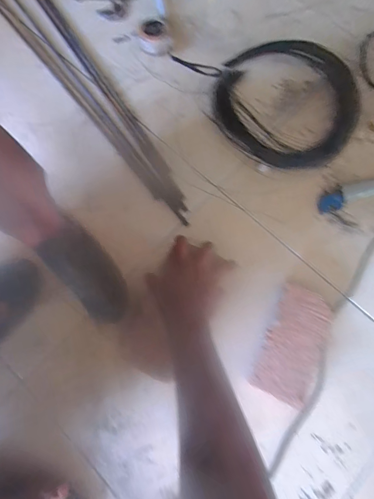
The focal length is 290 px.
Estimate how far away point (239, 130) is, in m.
0.573
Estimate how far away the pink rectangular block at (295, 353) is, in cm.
47.6
